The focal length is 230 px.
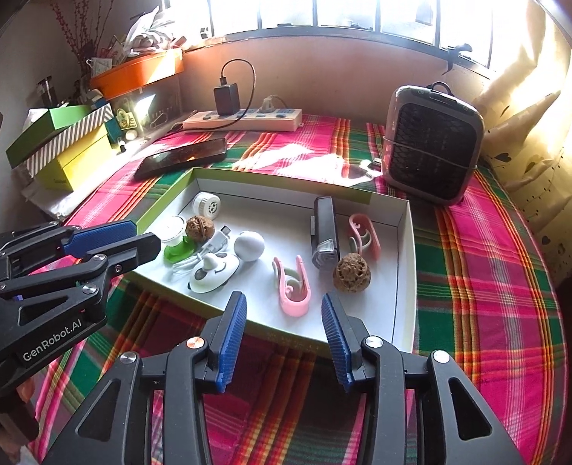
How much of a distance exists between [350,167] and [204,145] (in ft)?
0.79

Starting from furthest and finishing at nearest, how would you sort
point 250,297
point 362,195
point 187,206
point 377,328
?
point 187,206, point 362,195, point 250,297, point 377,328

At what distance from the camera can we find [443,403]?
0.04 metres

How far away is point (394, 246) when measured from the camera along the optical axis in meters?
0.20

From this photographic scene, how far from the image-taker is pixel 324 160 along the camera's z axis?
1.062 ft

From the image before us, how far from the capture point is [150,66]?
373 millimetres

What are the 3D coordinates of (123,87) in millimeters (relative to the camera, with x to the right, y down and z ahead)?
(-386, -355, 374)

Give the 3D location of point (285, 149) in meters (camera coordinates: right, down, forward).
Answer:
(0.000, -0.128, 0.346)

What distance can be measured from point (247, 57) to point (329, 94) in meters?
0.23

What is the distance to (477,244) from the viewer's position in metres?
0.20

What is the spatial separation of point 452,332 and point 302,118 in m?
0.47

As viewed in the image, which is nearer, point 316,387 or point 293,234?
point 316,387

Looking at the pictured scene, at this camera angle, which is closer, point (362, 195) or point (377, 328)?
point (377, 328)

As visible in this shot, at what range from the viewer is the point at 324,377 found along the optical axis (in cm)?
13.2

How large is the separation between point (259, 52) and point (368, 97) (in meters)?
0.28

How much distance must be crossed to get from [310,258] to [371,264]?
0.05m

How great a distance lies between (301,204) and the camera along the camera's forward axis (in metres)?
0.24

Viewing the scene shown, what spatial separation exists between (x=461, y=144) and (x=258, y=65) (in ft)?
1.64

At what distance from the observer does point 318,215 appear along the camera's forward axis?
0.20m

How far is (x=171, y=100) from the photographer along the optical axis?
0.52m

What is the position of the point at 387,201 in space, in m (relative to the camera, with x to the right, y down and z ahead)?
(0.097, -0.030, 0.206)

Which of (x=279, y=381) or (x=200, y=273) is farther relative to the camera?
(x=200, y=273)

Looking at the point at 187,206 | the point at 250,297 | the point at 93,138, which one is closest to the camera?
the point at 250,297
